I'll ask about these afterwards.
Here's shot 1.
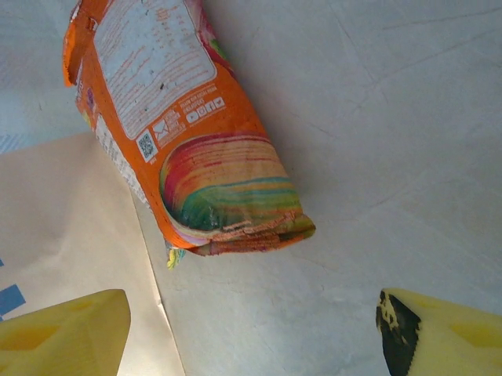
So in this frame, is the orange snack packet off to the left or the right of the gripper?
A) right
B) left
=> B) left
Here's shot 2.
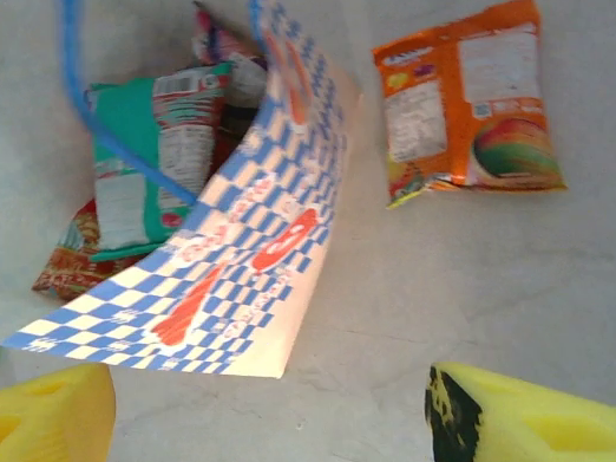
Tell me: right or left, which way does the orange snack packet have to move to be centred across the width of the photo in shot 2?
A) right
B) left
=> B) left
